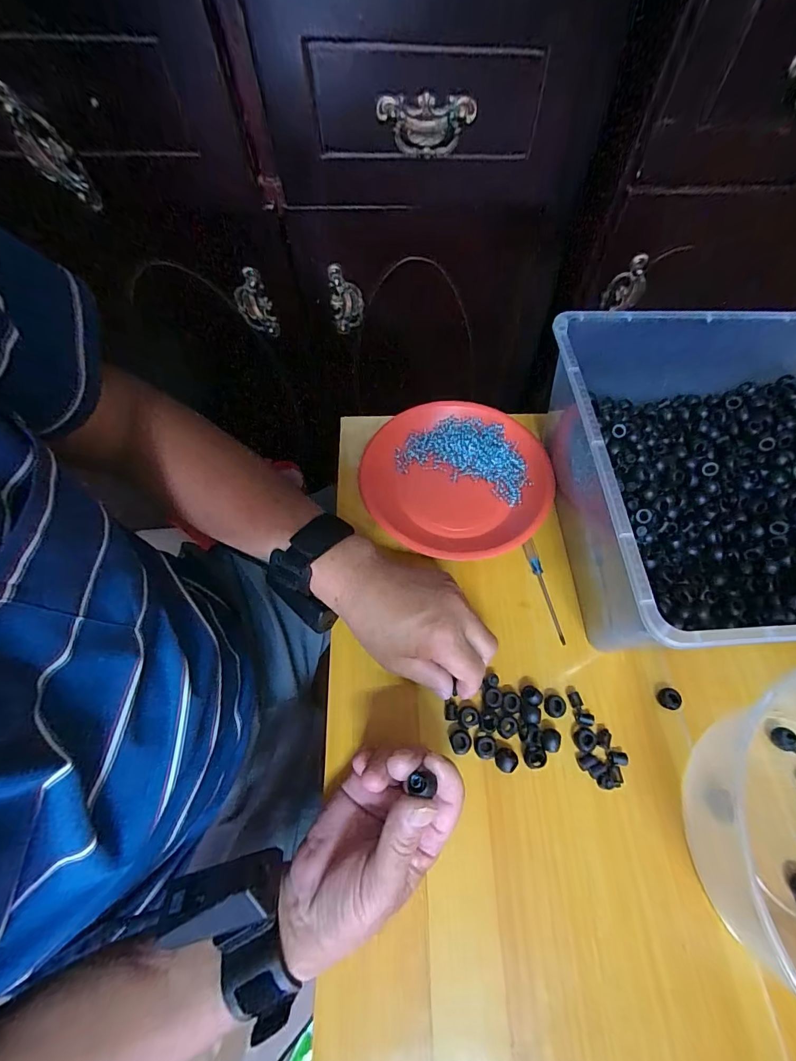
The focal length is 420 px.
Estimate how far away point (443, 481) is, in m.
0.43
